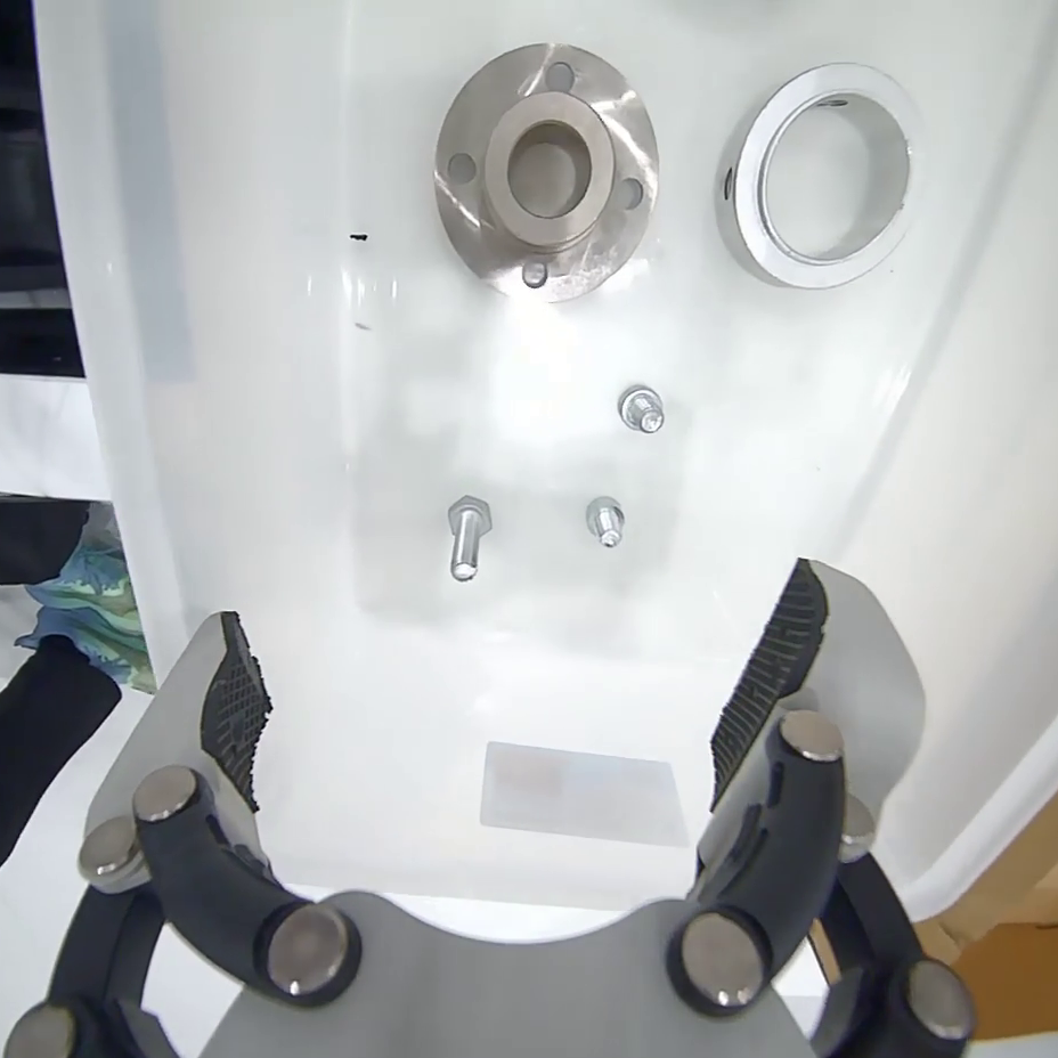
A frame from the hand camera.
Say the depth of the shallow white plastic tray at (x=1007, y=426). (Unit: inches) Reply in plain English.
Roughly 6.7in from the viewpoint.
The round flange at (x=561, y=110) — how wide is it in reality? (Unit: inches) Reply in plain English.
I'd put it at 2.2in.
